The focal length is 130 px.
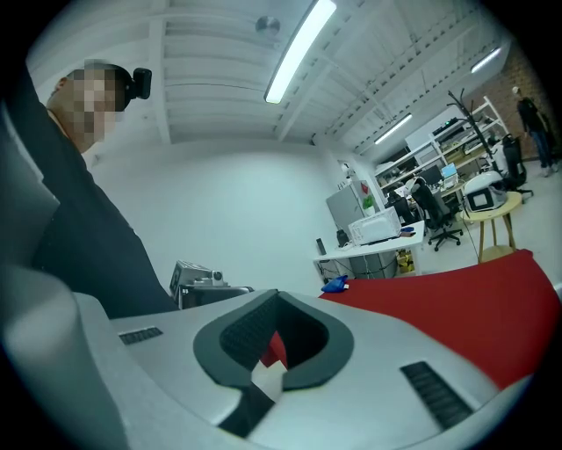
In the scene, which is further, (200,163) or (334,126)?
(334,126)

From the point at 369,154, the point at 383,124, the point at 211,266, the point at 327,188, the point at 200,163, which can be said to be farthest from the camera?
the point at 369,154

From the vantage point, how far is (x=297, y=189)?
1908 mm

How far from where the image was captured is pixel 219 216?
135.6 centimetres

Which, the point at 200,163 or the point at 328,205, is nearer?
the point at 200,163

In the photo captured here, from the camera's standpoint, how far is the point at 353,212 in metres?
1.71

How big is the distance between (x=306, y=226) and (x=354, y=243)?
0.65 m

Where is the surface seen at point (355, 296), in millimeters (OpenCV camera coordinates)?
(398, 383, 577)

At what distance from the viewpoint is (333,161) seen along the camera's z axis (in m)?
2.28

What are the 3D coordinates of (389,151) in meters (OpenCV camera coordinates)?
(3.936, -2.498, 3.550)

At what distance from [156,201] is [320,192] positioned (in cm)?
224.5

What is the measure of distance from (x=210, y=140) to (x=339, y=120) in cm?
249.6

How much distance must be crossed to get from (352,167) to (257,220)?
2.35 m

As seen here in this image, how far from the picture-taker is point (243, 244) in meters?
1.37

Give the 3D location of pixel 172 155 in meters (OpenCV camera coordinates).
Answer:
(-1.317, -0.841, 1.302)

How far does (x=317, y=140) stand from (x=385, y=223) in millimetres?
2260

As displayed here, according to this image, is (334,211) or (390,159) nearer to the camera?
(334,211)

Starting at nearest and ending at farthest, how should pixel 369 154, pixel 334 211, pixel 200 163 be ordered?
1. pixel 200 163
2. pixel 334 211
3. pixel 369 154

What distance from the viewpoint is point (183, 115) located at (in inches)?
46.17

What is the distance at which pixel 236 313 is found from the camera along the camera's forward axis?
0.07 m

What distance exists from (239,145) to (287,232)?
4.664 feet

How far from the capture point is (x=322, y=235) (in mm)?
1843

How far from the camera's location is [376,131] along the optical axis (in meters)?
2.82
